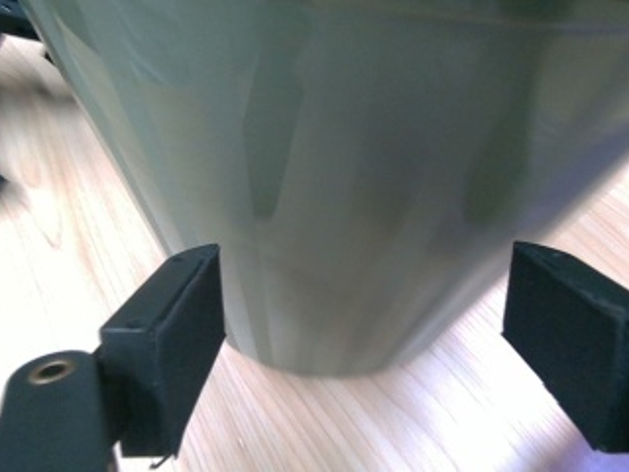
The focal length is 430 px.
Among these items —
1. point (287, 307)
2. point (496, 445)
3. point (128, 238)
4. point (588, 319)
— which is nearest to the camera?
point (588, 319)

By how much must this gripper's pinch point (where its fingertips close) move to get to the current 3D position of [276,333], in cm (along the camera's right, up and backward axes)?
(-2.6, -2.7, -4.3)

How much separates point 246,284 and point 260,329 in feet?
0.105

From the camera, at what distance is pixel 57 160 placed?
0.853ft

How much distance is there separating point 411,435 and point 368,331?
0.216ft

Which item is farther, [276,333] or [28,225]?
[28,225]

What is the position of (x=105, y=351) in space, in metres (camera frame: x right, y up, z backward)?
(-0.032, -0.018, -0.066)

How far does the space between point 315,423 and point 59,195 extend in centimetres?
18.9

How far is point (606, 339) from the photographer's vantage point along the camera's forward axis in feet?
0.222

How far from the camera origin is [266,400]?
0.602 ft

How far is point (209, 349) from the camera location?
0.090 meters

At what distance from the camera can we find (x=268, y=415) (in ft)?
0.589

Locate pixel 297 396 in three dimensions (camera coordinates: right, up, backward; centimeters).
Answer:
(-0.7, -7.0, -18.5)

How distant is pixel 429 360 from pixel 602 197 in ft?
0.584

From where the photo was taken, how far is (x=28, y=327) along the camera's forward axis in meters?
0.196

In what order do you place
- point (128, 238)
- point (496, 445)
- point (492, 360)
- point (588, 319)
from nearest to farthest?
1. point (588, 319)
2. point (496, 445)
3. point (492, 360)
4. point (128, 238)

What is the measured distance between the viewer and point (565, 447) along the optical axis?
18.0 centimetres

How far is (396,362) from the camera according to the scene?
190 millimetres

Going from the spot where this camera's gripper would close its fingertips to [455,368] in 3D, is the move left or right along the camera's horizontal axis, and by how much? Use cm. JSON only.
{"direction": "right", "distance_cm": 5.4}

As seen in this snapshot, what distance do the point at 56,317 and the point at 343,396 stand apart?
13.7cm

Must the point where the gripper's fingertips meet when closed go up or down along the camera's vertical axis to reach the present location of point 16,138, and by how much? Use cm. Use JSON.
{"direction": "up", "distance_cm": 6.9}

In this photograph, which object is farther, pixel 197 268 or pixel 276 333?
pixel 276 333

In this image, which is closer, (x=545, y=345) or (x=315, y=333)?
(x=545, y=345)

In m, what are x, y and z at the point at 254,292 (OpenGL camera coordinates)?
(-0.019, -0.018, -0.134)

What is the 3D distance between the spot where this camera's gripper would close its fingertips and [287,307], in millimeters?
34

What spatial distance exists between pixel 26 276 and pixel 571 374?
0.232 metres

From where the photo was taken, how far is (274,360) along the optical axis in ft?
0.598
